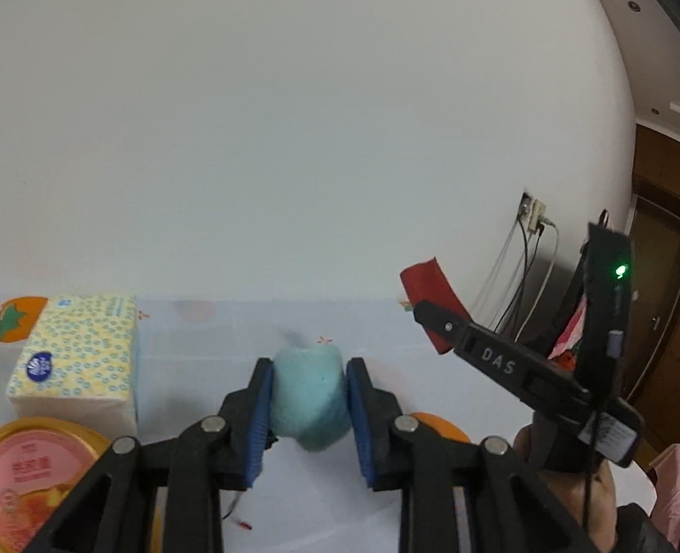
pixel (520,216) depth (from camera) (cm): 65.1
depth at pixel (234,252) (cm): 36.4
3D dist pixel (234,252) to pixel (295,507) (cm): 29.8
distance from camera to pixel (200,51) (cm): 23.0
